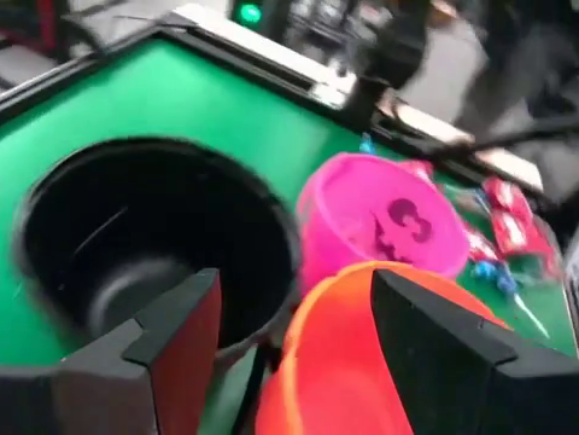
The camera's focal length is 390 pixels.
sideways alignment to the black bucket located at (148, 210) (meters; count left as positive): +0.111
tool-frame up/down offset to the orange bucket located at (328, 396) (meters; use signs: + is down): +0.190
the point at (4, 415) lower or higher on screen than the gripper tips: lower
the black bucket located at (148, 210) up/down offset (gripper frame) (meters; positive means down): +0.051
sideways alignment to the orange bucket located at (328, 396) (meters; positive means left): -0.041
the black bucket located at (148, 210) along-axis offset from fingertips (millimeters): 221
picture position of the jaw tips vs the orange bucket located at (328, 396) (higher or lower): higher
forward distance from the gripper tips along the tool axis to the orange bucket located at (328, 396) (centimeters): 15.5
